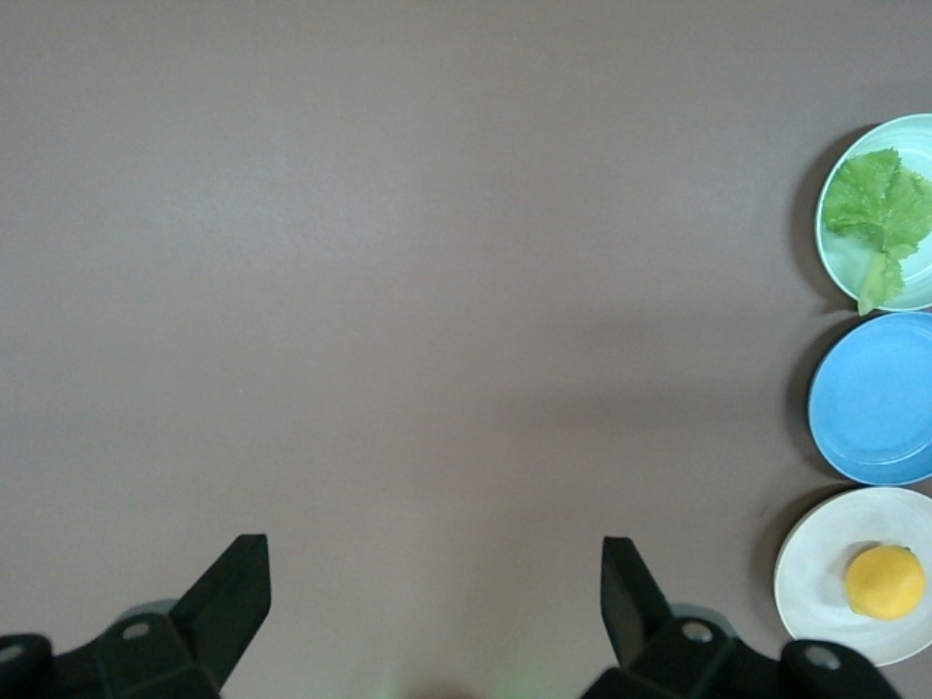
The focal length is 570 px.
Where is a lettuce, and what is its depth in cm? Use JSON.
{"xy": [881, 216], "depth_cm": 58.3}
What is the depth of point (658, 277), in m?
0.611
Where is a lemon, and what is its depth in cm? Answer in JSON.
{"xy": [884, 581], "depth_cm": 61.9}
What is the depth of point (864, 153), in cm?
57.6
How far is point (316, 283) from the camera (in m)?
0.607
